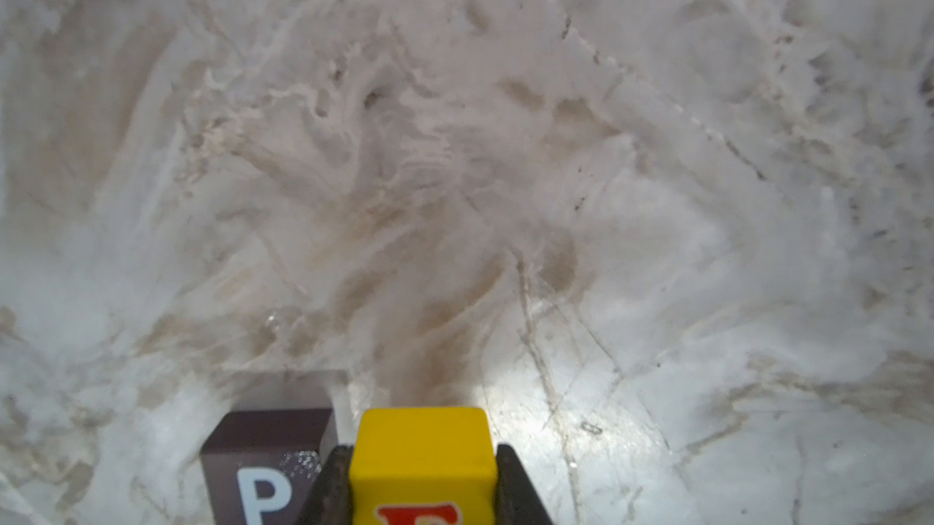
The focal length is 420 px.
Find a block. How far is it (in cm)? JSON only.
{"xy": [421, 471], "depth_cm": 8.2}
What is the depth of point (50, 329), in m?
0.112
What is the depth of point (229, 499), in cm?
10.4
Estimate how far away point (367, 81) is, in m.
0.095
